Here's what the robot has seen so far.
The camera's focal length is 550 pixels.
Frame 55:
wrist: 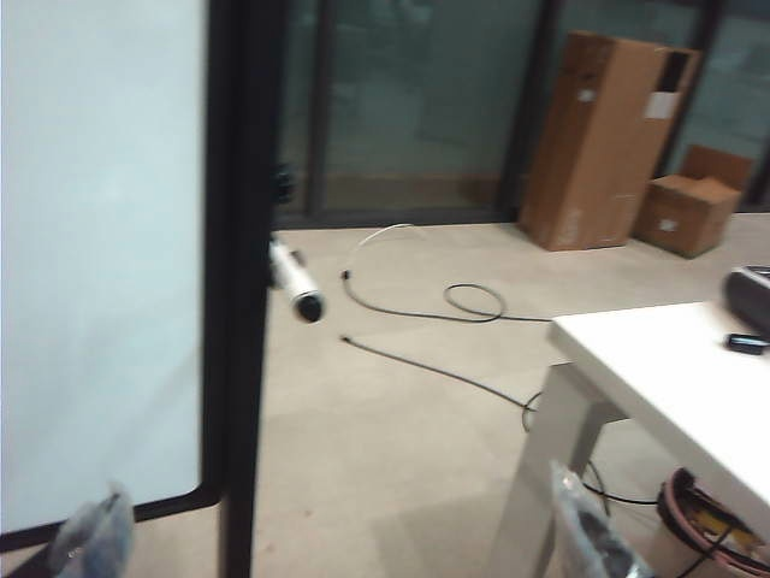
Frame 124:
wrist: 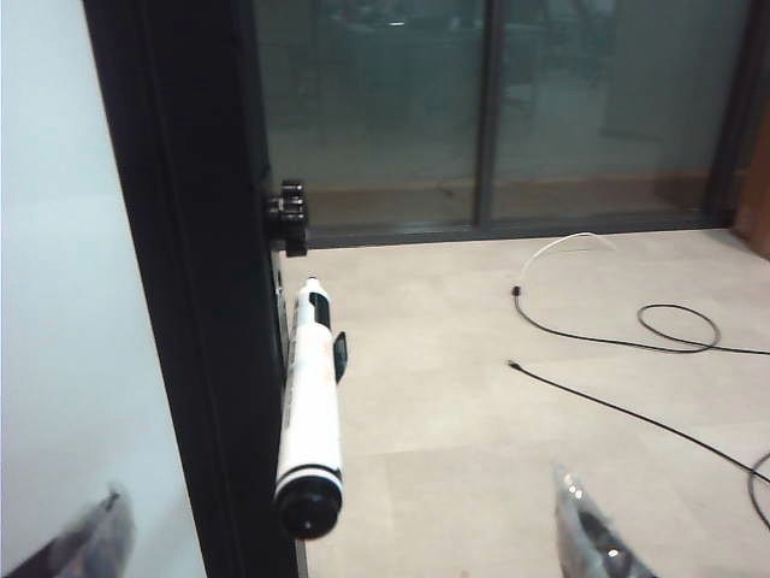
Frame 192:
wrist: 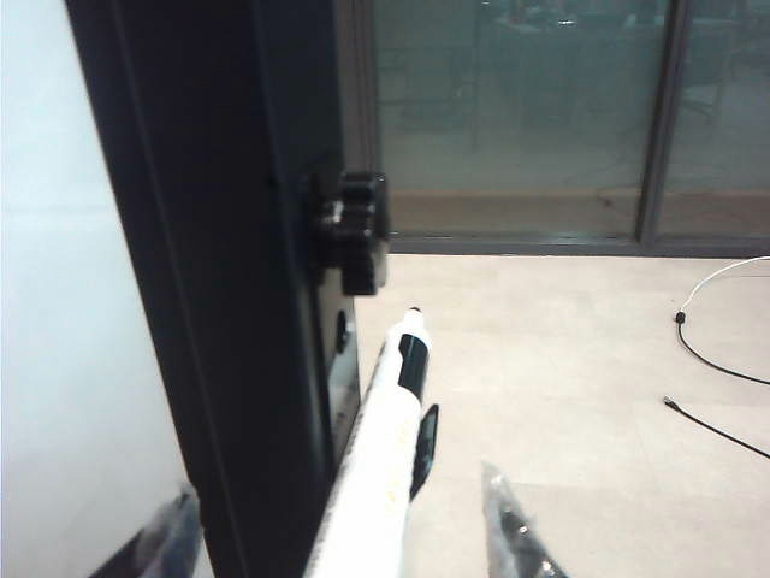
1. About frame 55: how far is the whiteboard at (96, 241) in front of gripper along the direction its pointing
182mm from the fingertips.
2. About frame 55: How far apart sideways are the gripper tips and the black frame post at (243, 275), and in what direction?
77mm left.
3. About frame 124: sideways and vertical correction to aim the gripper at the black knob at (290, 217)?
Needs 21mm left and 19mm up to point at the black knob at (290, 217).
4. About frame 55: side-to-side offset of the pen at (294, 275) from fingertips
Probably 48mm left.
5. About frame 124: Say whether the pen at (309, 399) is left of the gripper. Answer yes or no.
Yes
